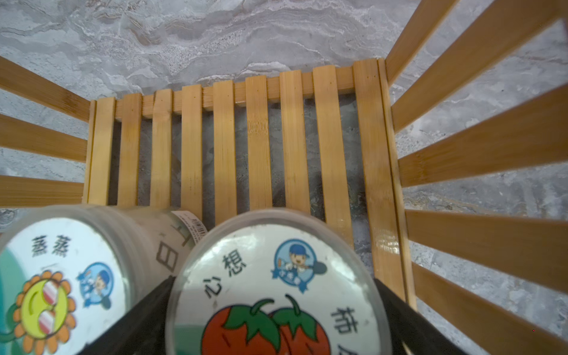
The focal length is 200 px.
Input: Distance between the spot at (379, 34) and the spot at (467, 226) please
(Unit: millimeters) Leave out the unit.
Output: 181
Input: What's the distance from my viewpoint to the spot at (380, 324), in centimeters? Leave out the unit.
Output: 7.2
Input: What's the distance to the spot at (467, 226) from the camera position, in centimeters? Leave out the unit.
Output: 10.3
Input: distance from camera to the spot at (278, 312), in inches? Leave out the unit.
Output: 2.9
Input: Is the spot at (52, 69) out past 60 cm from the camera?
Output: nope
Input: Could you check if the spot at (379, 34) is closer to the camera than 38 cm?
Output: yep
